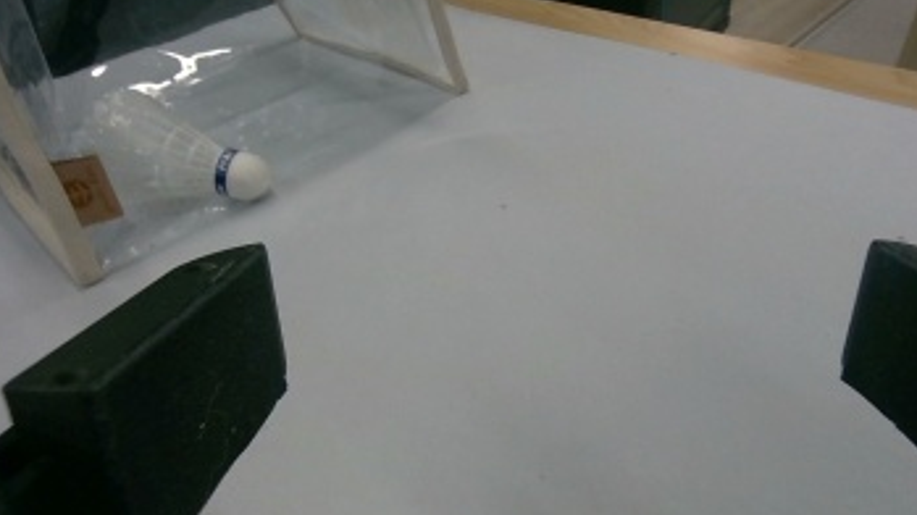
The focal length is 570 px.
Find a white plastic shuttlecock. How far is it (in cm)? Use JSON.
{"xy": [169, 164], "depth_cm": 28.8}
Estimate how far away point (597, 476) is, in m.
0.18
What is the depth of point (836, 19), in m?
2.12
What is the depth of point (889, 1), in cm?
219.6
